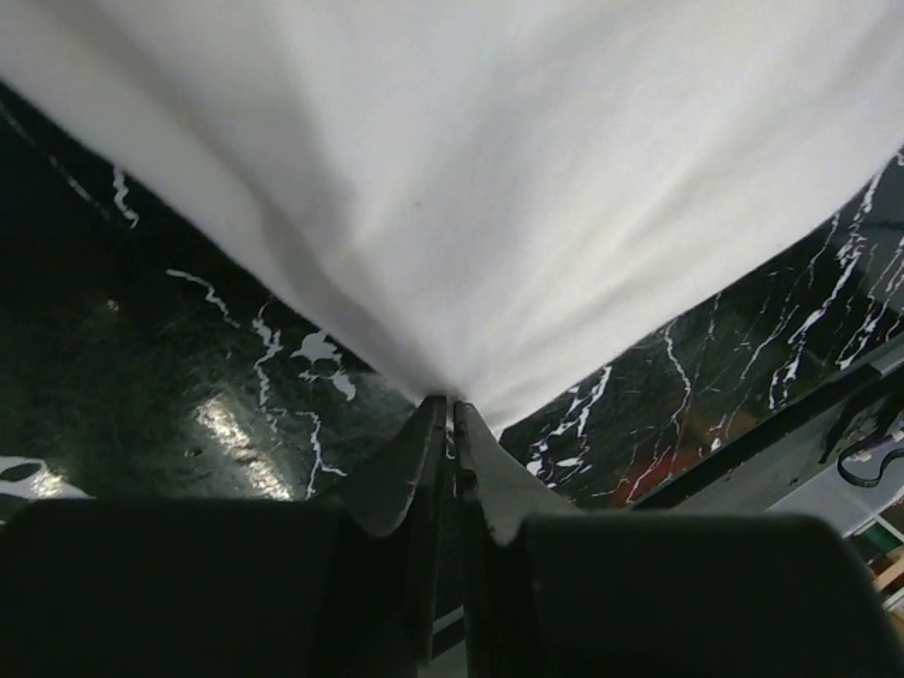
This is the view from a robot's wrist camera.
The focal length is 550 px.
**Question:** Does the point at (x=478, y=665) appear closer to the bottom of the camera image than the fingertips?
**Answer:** yes

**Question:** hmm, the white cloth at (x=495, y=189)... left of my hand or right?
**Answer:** right

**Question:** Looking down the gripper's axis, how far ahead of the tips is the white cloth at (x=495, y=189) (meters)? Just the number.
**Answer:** 0.026

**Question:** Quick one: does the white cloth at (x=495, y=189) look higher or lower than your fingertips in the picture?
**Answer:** higher

